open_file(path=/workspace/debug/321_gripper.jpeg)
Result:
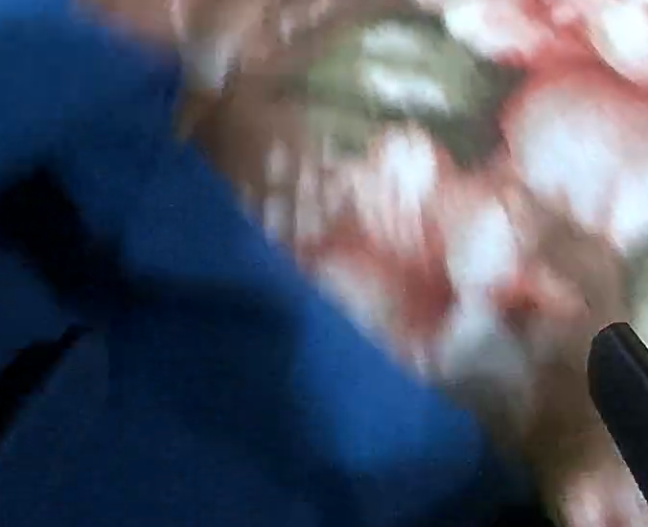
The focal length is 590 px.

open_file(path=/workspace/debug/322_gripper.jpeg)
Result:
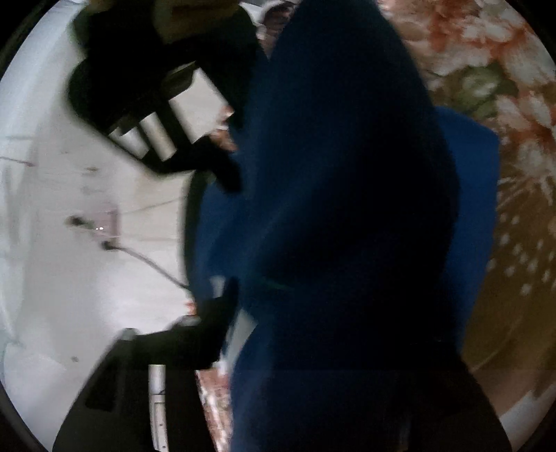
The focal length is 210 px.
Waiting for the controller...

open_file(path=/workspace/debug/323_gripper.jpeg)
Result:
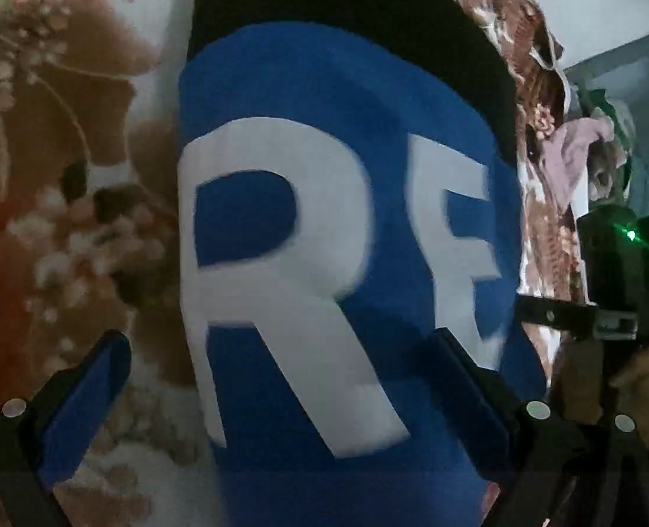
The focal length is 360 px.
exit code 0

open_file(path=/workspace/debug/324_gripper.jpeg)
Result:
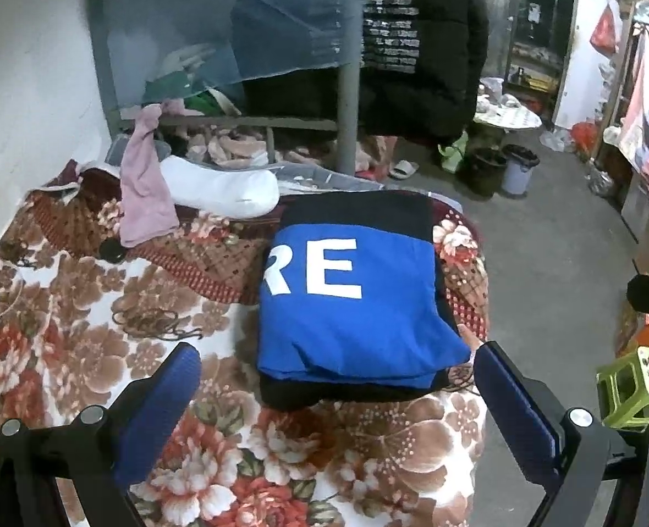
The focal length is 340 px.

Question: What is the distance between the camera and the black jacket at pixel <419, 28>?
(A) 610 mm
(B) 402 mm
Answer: A

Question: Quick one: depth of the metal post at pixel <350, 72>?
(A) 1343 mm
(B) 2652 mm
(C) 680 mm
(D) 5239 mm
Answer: C

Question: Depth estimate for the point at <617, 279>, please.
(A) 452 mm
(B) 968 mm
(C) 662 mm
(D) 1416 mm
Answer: D

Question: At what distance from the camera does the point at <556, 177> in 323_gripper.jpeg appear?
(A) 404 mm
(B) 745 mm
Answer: B

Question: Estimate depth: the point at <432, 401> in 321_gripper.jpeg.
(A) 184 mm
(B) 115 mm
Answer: B

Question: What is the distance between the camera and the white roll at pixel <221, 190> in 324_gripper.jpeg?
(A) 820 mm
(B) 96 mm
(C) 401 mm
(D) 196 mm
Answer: A

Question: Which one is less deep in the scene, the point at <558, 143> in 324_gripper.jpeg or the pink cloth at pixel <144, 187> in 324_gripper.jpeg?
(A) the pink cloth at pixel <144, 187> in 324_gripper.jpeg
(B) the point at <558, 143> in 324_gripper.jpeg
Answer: A

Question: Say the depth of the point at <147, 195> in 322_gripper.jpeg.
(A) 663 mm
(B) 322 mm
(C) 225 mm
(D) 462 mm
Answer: A

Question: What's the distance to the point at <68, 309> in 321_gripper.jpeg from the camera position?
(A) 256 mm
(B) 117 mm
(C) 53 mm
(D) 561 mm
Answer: B

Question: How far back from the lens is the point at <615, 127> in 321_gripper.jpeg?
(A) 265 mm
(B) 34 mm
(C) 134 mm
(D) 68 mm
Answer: C

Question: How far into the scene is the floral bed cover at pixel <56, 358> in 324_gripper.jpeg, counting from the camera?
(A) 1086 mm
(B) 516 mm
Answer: B

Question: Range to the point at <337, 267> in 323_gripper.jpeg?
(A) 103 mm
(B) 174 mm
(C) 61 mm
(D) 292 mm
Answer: A

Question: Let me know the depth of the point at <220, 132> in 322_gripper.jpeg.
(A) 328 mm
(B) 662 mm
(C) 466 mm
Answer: B

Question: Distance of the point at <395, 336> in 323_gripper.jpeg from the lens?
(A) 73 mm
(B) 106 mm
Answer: B

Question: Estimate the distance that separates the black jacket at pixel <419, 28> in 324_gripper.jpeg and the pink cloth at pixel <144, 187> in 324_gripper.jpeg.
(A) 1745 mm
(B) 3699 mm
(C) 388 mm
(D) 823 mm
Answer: D

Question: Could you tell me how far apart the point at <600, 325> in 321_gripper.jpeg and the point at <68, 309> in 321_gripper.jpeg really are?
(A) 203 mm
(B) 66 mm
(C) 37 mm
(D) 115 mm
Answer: D

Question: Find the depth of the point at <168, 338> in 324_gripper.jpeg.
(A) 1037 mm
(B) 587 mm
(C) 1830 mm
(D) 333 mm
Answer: B

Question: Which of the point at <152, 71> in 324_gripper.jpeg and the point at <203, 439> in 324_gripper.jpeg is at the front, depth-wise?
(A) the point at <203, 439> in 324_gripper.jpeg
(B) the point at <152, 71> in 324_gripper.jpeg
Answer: A

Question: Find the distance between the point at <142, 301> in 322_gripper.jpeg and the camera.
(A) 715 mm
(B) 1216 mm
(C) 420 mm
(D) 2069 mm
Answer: A

